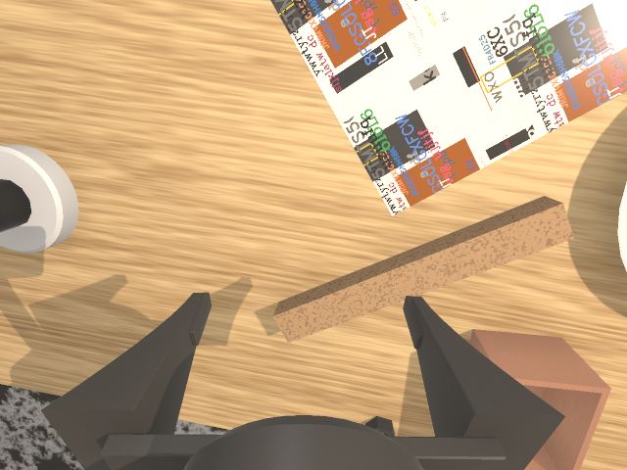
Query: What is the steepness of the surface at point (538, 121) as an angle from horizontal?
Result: around 0°
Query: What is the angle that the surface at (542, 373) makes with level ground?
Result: around 90°
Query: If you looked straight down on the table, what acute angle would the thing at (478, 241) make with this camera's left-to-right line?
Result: around 26°
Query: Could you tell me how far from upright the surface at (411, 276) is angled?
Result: around 90°
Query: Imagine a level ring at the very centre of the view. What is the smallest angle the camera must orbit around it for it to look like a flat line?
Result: around 71°
